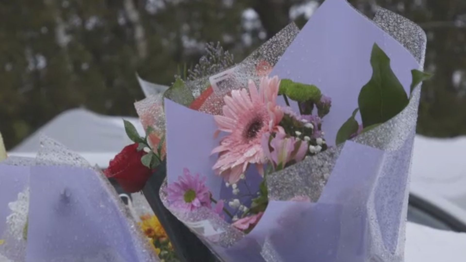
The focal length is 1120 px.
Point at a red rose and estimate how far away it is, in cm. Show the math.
Pixel: (129, 169)
Endpoints: (123, 148), (135, 191)
Span in pixels = sqrt((135 - 123)^2 + (191 - 148)^2) = 45 px
Real span ≈ 4.6 cm
Depth = focal length * real span / span in pixels = 1120 * 4.6 / 45 = 114.5 cm
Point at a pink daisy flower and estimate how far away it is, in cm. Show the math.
Pixel: (246, 127)
Endpoints: (226, 179), (268, 77)
Span in pixels = sqrt((268 - 226)^2 + (179 - 77)^2) = 110 px
Real span ≈ 10.3 cm
Depth = focal length * real span / span in pixels = 1120 * 10.3 / 110 = 104.9 cm
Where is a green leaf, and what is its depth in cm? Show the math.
Pixel: (381, 92)
Endpoints: (378, 123), (383, 51)
Span in pixels = sqrt((383 - 378)^2 + (123 - 51)^2) = 72 px
Real span ≈ 6.7 cm
Depth = focal length * real span / span in pixels = 1120 * 6.7 / 72 = 104.2 cm
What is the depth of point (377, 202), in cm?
98.9
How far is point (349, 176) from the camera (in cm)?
97.2
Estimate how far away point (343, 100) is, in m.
1.116
